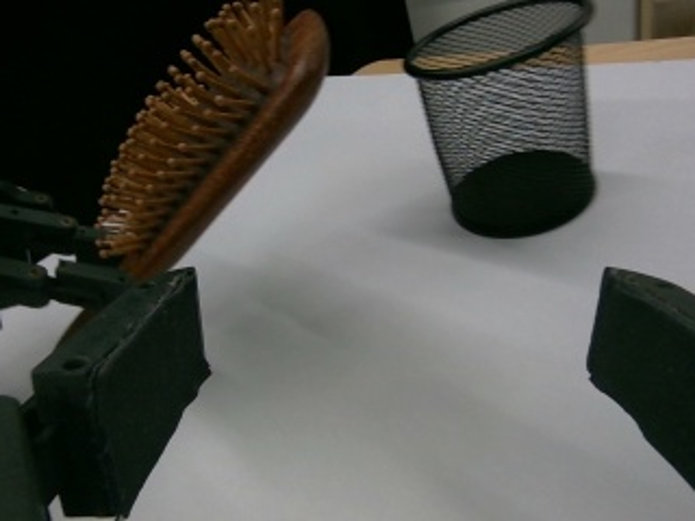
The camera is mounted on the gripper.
Need to know how much deeper the surface at (305,372) is than the surface at (311,59). Measure in inches. -> Around 3.0 inches, I think.
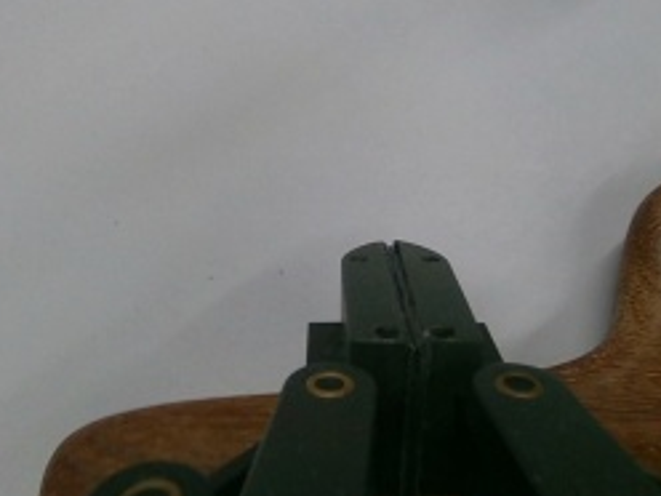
Need to know how much deeper the surface at (22,116) is than the surface at (241,374). Measure in inches. -> Around 1.3 inches, I think.
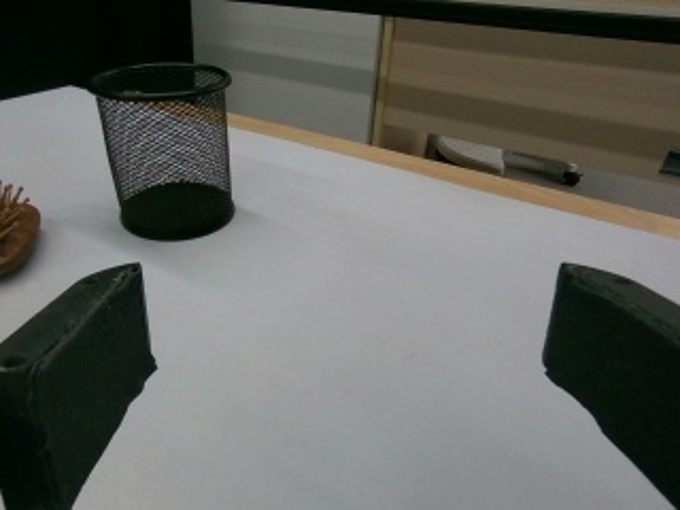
Need to know how much deeper the surface at (358,52) is than the surface at (389,347). Measure in inches. -> Around 47.7 inches, I think.
